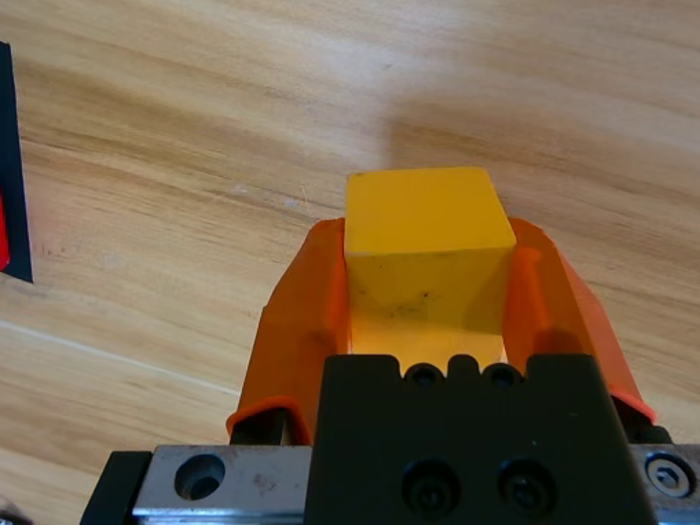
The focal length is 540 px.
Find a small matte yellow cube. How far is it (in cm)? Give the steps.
Location: (431, 237)
Edges: (349, 272), (509, 264)
Apparent size = √((509 − 349)² + (272 − 264)²) = 160 px
True size ≈ 3.8 cm
Depth = focal length × true size / apparent size = 540 × 3.8 / 160 = 12.8 cm
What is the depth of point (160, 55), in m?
0.175
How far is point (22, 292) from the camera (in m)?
0.230
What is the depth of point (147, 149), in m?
0.191
